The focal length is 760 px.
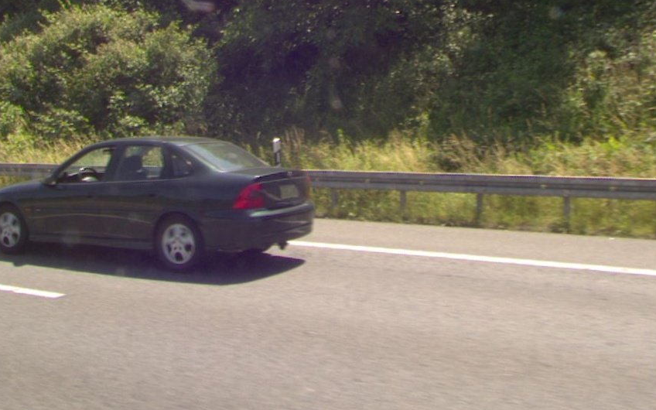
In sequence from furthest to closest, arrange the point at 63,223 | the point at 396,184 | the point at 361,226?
1. the point at 396,184
2. the point at 361,226
3. the point at 63,223

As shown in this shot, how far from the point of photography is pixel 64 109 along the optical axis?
865 inches

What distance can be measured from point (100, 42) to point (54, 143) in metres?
4.00

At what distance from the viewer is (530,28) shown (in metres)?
18.6

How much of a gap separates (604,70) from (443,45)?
4236mm

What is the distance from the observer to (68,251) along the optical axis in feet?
30.8

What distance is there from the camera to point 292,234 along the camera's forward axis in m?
7.78

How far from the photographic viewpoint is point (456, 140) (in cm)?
1574

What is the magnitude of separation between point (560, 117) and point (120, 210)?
399 inches

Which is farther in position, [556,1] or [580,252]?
[556,1]

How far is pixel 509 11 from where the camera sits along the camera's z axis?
19.1 meters

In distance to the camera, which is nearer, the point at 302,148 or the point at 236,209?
the point at 236,209

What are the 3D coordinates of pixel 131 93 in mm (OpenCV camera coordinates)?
(-5464, -2960, 20655)

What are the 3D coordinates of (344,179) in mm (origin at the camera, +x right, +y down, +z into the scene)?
(278, -458, 13757)

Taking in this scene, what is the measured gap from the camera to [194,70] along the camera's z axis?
818 inches

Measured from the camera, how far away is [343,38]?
20.3m

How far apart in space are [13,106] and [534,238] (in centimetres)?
1583

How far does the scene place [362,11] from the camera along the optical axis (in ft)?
64.6

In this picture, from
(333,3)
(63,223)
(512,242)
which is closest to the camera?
(63,223)

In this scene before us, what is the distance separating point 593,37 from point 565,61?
104 cm

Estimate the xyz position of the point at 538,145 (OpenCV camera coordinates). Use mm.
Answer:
(4055, -1126, 15048)

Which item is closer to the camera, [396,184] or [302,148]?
[396,184]

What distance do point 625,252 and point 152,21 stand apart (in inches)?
637
